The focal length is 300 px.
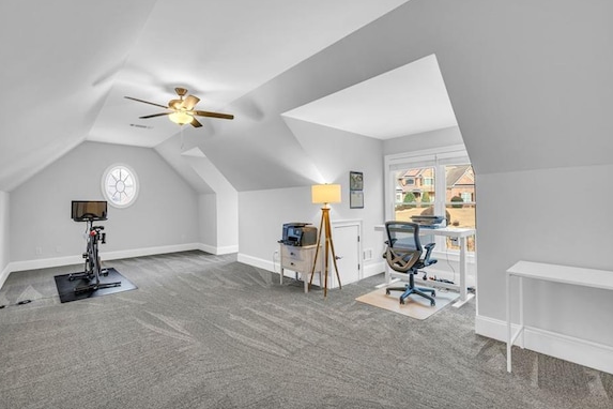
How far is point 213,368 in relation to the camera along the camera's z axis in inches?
96.1

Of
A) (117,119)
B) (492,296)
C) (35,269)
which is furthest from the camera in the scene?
(35,269)

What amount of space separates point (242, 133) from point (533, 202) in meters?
3.85

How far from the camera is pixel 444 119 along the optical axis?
4.39 m

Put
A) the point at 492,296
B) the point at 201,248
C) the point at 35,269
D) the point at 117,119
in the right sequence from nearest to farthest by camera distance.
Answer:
the point at 492,296
the point at 117,119
the point at 35,269
the point at 201,248

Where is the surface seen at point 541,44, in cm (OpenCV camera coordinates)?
(157, -107, 206)

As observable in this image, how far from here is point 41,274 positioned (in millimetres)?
5531

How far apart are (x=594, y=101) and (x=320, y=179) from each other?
3.29 meters

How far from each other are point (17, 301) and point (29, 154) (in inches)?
80.3

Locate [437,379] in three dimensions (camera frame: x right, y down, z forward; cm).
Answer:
(97, 131, 235)

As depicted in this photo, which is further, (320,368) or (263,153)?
(263,153)

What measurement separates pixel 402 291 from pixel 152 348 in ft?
10.7

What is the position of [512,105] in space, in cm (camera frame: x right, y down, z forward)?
(167, -81, 251)

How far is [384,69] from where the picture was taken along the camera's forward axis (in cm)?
273

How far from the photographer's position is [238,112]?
4303mm

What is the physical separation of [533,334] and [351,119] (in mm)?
3139

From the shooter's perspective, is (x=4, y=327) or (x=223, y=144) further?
(x=223, y=144)

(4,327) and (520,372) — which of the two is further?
(4,327)

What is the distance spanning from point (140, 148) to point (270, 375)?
700 cm

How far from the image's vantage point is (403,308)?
3766 mm

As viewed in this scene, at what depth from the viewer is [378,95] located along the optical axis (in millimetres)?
3418

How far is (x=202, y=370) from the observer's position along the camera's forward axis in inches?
94.8

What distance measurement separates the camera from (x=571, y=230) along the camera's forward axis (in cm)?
266
